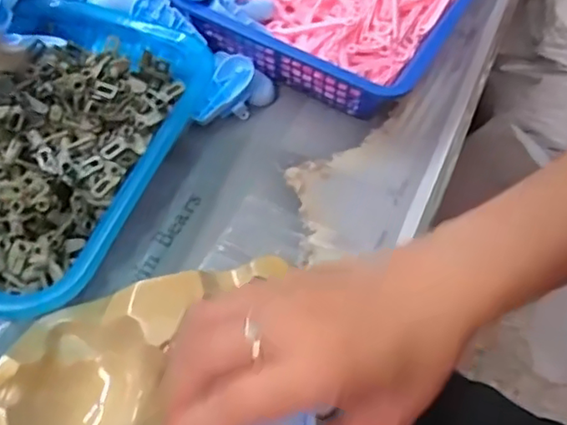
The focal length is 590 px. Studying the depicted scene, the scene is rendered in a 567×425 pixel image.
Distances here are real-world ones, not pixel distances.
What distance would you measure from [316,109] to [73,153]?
8.51 inches

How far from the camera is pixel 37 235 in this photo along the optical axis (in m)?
0.372

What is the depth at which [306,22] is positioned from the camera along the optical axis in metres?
0.531

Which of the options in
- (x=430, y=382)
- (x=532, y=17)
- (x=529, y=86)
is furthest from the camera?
(x=529, y=86)

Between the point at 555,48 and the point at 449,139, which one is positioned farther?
the point at 555,48

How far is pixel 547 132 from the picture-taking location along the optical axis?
1360 millimetres

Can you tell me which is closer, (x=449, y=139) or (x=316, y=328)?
(x=316, y=328)

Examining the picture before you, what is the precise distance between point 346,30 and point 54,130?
24.7 cm

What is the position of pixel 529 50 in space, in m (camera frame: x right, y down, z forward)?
(0.468, -0.312, 1.183)

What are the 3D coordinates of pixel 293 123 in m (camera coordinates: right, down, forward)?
(0.008, -0.075, 0.500)

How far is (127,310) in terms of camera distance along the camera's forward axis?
32.8 centimetres

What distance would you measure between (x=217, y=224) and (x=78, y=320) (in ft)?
0.413

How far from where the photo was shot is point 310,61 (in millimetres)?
450

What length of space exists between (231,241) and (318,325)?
18.4 centimetres

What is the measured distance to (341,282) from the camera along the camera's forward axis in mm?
274

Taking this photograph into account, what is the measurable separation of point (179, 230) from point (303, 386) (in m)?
0.210

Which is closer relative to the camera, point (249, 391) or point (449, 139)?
point (249, 391)

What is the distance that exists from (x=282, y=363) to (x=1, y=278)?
21.4cm

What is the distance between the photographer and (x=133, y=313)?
32.7cm

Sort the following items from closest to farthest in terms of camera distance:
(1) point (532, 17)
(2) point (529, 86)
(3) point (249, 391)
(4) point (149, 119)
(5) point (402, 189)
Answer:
(3) point (249, 391) → (4) point (149, 119) → (5) point (402, 189) → (1) point (532, 17) → (2) point (529, 86)

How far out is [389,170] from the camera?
47.4 centimetres

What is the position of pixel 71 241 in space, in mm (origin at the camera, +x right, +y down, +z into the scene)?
(-135, 19, 368)

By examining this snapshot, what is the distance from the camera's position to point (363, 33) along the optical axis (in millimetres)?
509
